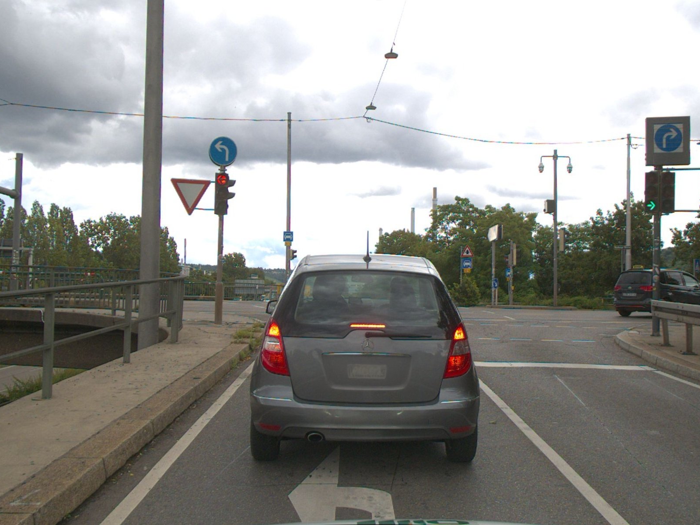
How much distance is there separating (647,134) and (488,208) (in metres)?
45.7

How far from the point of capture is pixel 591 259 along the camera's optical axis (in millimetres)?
51970

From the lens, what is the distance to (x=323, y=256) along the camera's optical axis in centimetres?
568

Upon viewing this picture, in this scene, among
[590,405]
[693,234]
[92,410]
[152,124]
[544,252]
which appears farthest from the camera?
[544,252]

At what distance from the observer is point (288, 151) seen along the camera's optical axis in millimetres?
46601

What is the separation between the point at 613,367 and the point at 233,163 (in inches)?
346

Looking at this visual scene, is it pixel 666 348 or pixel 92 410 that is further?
pixel 666 348

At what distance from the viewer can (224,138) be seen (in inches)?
605

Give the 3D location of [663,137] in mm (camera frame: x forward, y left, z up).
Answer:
(15174, -6837, 2604)

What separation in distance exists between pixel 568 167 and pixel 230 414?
2495 cm

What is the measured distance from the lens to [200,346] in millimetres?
11234

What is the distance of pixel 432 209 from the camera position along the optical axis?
7643 centimetres

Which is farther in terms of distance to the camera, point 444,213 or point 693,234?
point 444,213

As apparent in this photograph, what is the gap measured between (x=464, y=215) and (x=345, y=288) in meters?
66.1

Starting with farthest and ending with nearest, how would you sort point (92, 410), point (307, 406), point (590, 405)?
point (590, 405), point (92, 410), point (307, 406)

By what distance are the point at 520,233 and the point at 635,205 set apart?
332 inches

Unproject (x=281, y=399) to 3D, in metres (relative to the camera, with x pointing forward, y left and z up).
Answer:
(5.02, 0.49, -0.92)

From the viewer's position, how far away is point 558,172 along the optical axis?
96.2 feet

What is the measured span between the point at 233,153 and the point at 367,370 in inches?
436

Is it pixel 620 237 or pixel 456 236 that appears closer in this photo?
pixel 620 237

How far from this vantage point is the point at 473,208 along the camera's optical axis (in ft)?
246

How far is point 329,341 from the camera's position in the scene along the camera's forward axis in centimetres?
505

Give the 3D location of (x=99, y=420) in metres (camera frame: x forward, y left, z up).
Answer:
(5.91, 2.07, -1.24)
